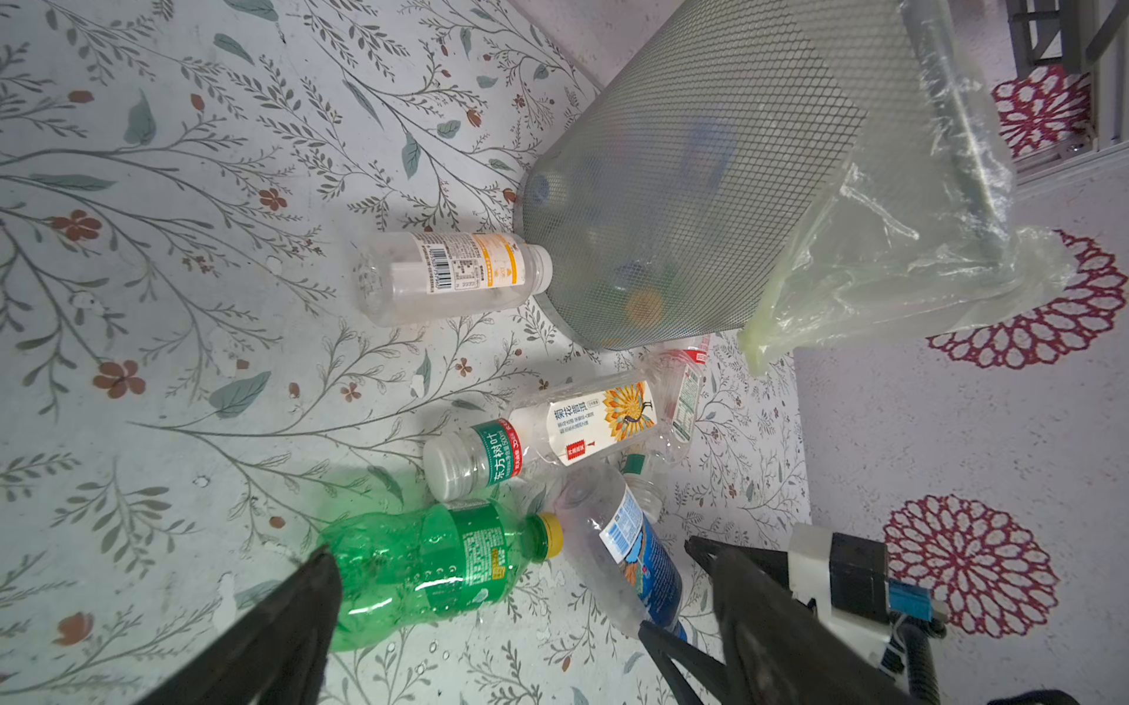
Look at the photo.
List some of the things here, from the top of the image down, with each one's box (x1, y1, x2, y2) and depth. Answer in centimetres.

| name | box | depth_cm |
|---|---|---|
| clear plastic bag | [739, 0, 1076, 374] | 17.8 |
| mesh trash bin | [515, 0, 1021, 350] | 18.3 |
| clear plastic bottle | [358, 232, 553, 326] | 24.2 |
| clear plastic bottle | [642, 335, 710, 464] | 40.8 |
| clear plastic bottle | [423, 370, 669, 502] | 29.2 |
| clear plastic bottle | [621, 445, 672, 522] | 37.0 |
| clear plastic bottle | [554, 464, 683, 637] | 29.2 |
| green plastic bottle | [321, 501, 563, 651] | 22.0 |

